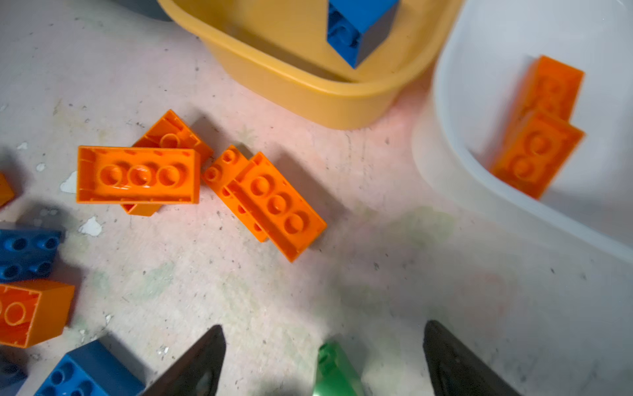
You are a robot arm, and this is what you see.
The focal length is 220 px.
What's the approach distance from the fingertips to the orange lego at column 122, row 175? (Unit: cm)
approx. 6.7 cm

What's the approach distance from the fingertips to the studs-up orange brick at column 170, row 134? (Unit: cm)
approx. 9.5 cm

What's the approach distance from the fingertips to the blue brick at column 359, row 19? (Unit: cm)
approx. 11.7 cm

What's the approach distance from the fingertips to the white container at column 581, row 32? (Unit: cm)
approx. 14.9 cm

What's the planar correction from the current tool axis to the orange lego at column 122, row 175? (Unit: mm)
119 mm to the left, 43 mm up

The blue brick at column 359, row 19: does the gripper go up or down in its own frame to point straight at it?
up

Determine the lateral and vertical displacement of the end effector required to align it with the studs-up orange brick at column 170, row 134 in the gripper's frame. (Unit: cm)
10.0 cm to the left, 6.0 cm up

